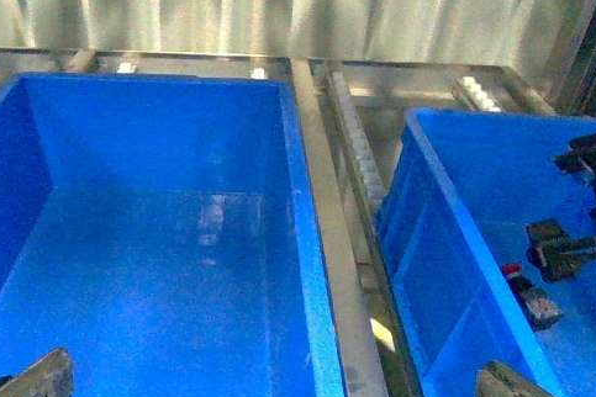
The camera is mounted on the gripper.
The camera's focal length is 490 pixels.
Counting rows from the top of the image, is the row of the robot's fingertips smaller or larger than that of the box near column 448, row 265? larger
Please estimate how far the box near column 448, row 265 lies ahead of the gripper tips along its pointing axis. 308 millimetres
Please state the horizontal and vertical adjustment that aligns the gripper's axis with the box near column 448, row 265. right by 195 millimetres, then down by 158 millimetres
